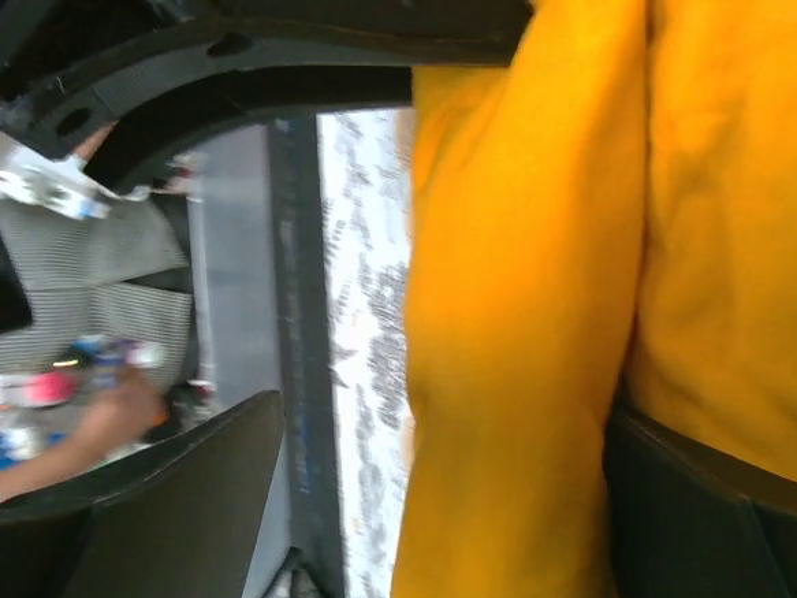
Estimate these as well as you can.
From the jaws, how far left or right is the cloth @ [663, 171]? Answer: Right by 4.8 centimetres.
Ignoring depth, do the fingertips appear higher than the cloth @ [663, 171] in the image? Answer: No.
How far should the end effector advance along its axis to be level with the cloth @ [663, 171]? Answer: 1.5 centimetres.
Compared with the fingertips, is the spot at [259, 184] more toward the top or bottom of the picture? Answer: Top.
